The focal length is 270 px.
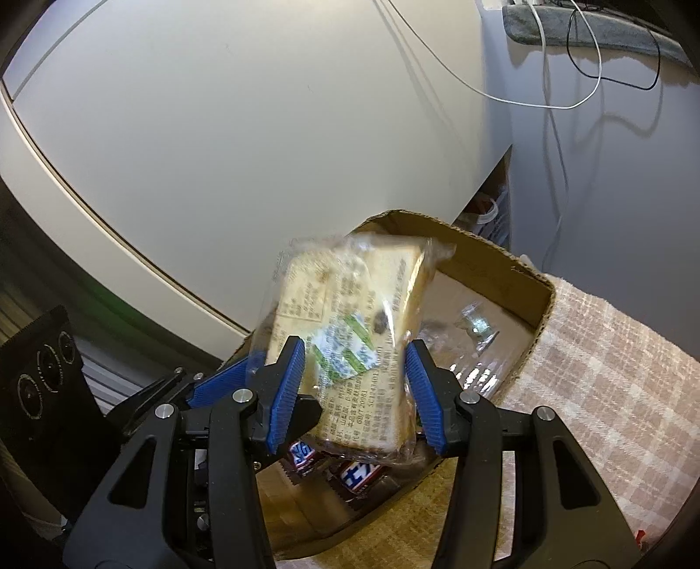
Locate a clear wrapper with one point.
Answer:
(477, 326)

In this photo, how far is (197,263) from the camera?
0.21 m

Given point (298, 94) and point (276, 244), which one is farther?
point (276, 244)

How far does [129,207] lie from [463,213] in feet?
2.01

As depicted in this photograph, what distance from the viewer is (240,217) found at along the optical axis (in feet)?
0.73

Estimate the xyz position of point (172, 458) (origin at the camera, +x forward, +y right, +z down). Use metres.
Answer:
(0.046, -0.047, 0.048)

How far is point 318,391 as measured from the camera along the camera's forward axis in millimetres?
119

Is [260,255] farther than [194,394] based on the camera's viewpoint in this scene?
Yes

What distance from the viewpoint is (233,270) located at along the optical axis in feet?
0.78

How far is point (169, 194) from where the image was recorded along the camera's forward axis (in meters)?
0.17

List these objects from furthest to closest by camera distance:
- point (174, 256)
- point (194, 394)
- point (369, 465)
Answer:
point (174, 256)
point (369, 465)
point (194, 394)

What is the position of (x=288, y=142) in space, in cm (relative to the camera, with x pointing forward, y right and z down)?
(21.9, -5.7, -12.2)

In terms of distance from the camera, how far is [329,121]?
0.23 meters

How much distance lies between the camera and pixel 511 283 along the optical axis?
164 millimetres

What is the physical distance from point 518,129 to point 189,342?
0.69 meters

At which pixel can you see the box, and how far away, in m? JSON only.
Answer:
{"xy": [481, 254], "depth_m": 0.176}

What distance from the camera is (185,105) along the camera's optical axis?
14.8cm

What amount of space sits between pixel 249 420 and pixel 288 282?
8.6 centimetres

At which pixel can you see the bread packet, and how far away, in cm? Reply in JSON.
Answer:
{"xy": [350, 307], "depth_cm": 12.8}

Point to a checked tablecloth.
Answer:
(591, 394)

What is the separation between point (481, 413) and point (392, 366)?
0.05 metres
